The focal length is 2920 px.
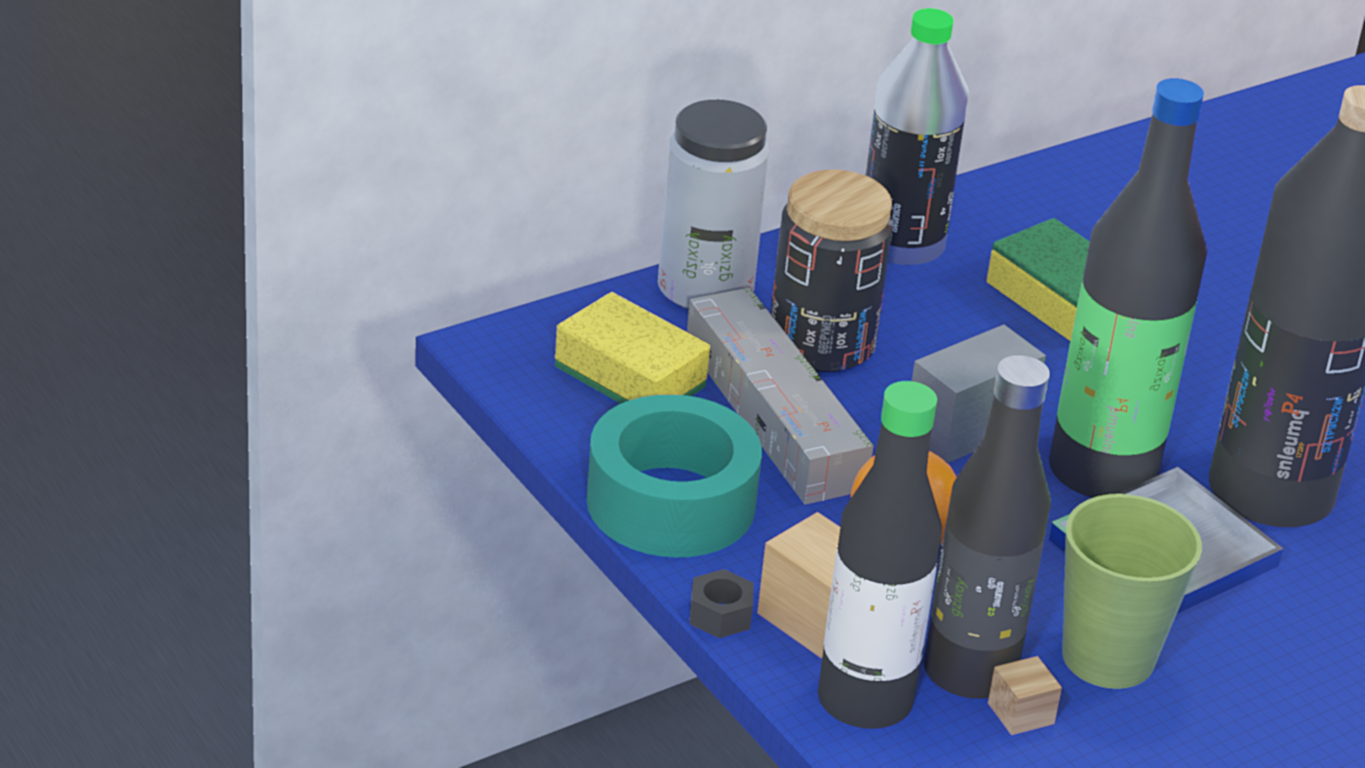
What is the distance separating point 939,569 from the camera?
5.864 feet

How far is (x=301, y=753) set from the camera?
8.573ft

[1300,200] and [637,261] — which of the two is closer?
[1300,200]

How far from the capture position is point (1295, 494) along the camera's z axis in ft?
6.421

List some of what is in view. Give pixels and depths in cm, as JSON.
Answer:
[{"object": "cube", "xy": [1024, 695], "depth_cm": 177.3}, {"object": "cup", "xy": [1116, 606], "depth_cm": 177.9}]

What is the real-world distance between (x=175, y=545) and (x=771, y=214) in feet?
2.572

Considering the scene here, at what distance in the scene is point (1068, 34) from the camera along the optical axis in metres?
2.656

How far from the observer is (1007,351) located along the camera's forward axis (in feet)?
6.593

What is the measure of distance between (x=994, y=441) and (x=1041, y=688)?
167mm

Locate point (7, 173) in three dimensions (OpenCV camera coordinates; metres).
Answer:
(-0.809, -0.252, 3.499)

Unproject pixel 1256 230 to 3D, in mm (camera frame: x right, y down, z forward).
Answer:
(446, -119, 2272)

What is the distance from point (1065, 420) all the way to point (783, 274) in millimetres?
226

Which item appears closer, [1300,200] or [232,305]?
[1300,200]

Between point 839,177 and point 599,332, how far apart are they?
0.659 feet

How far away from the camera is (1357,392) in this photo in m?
1.922

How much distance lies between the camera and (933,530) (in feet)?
5.610

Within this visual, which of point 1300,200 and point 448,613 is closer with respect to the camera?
point 1300,200

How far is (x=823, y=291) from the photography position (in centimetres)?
203.0
